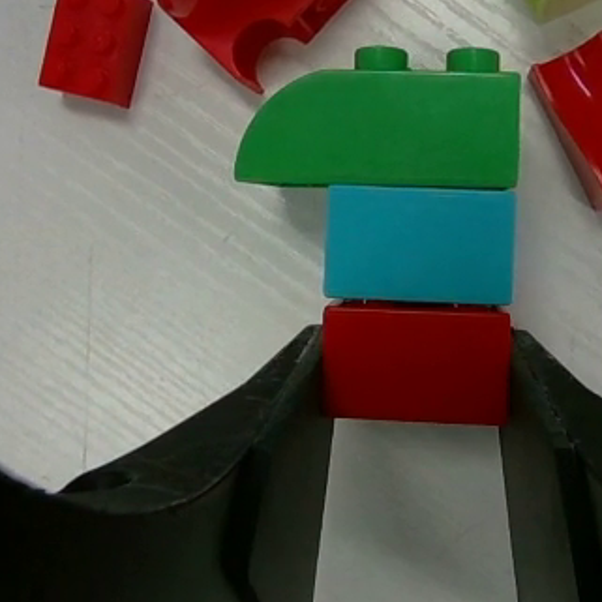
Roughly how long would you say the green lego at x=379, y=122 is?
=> 4.3 centimetres.
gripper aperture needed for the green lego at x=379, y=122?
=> 2.4 centimetres.
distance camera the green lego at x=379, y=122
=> 12.1 centimetres.
